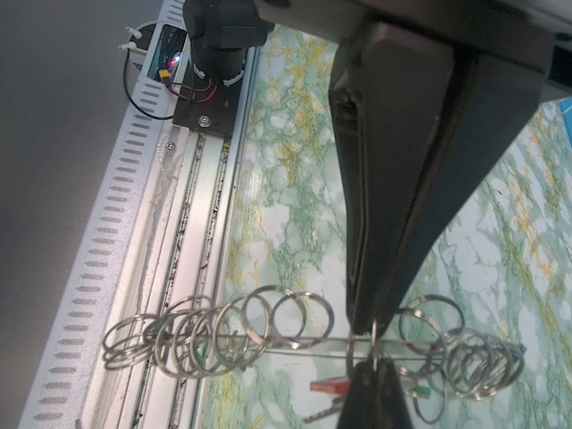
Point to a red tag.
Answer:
(330, 385)

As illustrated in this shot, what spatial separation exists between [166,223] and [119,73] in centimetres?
19.0

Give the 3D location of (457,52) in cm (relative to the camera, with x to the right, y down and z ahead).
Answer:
(4.0, -3.5, 7.3)

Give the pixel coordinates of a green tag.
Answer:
[420,391]

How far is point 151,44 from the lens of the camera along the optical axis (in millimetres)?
502

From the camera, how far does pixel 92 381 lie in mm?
382

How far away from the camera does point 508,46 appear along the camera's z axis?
0.070 metres

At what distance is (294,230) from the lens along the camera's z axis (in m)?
0.468

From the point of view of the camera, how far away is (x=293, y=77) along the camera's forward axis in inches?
21.39

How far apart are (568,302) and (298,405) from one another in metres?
0.486

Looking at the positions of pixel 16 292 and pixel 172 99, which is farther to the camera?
pixel 172 99

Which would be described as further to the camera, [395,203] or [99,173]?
[99,173]

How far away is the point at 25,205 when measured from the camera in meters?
0.413

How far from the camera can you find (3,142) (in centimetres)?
42.7

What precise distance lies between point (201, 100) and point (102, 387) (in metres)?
0.305

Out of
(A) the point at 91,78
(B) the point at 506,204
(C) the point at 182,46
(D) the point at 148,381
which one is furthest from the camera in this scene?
(B) the point at 506,204

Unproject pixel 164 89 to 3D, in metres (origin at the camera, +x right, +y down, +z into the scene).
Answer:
(-0.146, -0.152, 0.486)

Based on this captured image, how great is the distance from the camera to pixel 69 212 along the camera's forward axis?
1.377 ft

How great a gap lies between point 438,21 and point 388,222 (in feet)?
0.155
